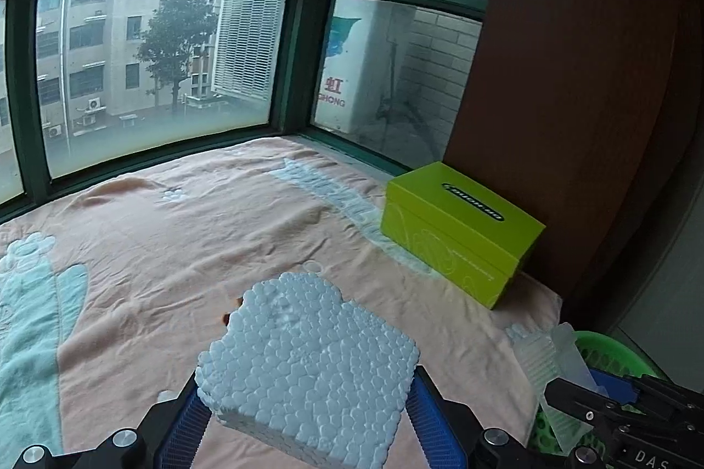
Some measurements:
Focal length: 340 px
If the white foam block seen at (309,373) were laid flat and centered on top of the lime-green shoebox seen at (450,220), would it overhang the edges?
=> No.
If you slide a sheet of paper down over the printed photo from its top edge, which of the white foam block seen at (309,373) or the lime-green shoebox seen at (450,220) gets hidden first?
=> The lime-green shoebox.
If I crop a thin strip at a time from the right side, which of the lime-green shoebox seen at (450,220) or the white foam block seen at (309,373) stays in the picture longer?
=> The white foam block.
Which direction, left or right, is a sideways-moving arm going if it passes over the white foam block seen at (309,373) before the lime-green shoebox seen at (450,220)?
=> Right.
